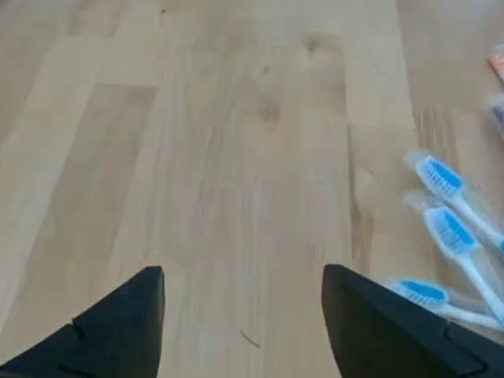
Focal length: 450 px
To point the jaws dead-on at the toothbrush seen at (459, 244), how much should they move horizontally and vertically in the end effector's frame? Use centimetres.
right by 12.9 and down by 4.7

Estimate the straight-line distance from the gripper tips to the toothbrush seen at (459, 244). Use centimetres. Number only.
18.2

